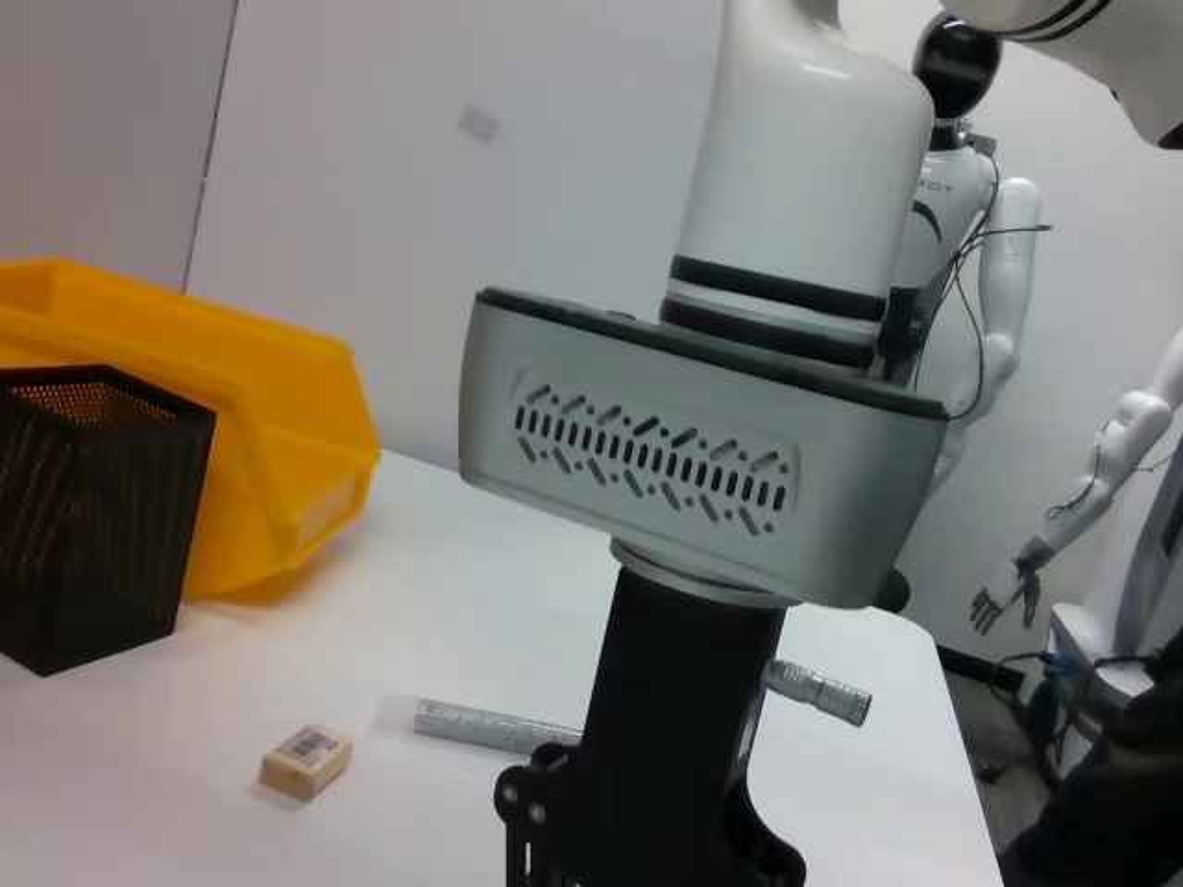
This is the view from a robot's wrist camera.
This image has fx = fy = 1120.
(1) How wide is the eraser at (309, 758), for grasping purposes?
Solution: Approximately 32 mm.
